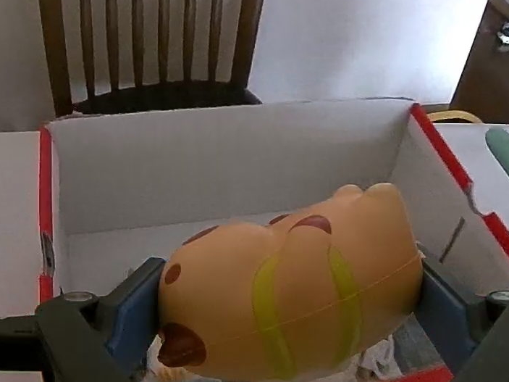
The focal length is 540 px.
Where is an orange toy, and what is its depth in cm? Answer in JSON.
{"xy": [287, 298], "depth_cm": 11.8}
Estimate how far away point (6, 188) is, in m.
0.42
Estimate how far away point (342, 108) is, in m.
0.40
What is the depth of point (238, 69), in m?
1.17
